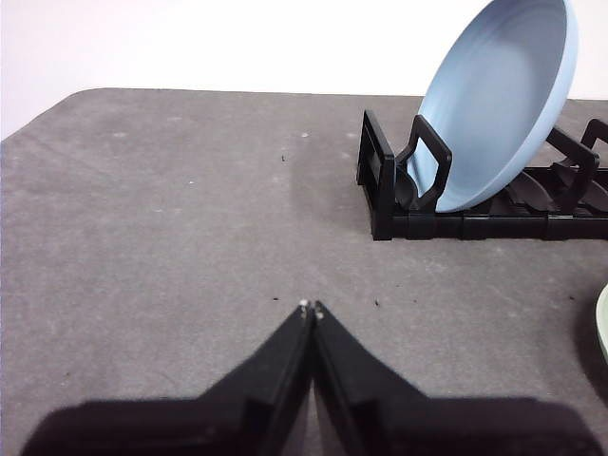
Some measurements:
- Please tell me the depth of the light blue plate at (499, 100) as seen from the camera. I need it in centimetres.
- Depth: 37.5 cm.
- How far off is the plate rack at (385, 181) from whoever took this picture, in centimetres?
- It's roughly 35.0 cm from the lens.
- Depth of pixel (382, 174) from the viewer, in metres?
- 0.348 m, roughly.
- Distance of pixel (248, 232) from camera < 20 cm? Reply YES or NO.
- NO
